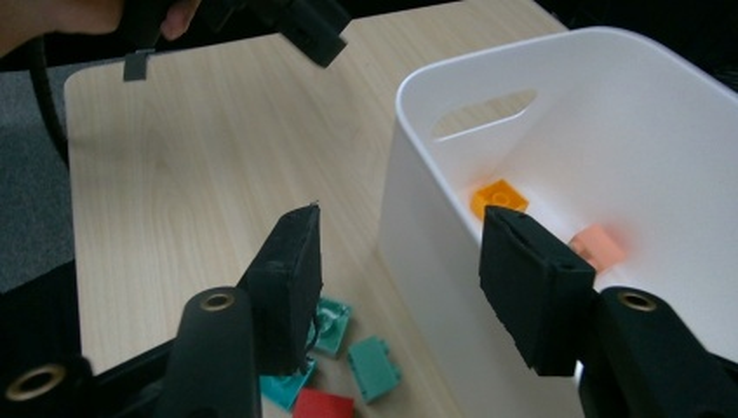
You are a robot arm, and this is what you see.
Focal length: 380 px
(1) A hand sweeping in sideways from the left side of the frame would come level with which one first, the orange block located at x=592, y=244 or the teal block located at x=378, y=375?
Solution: the teal block
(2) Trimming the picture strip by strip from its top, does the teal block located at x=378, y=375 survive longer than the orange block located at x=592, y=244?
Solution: yes
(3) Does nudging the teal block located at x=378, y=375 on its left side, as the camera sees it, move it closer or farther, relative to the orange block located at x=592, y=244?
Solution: closer
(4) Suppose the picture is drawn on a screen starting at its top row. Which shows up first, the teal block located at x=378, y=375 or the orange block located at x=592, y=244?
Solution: the orange block
